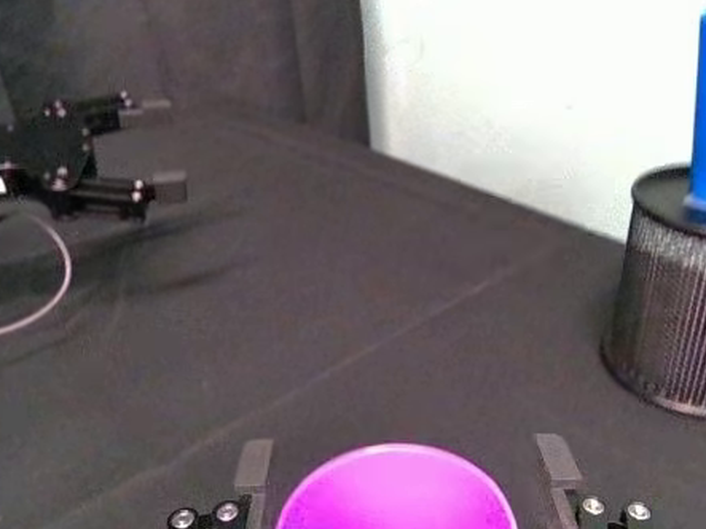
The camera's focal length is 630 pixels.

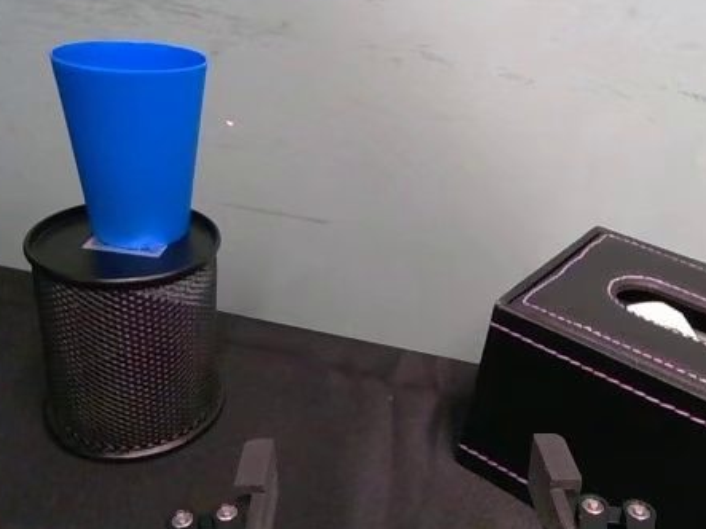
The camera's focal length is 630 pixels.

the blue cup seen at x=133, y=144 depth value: 25.2 cm
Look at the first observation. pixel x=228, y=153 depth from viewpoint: 68.9 cm
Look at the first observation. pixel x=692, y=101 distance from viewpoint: 63.8 cm
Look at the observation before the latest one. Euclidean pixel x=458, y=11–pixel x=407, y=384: 68.5 cm
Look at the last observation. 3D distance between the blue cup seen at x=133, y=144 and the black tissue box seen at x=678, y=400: 23.2 cm
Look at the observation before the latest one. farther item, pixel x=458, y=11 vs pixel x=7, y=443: pixel x=458, y=11
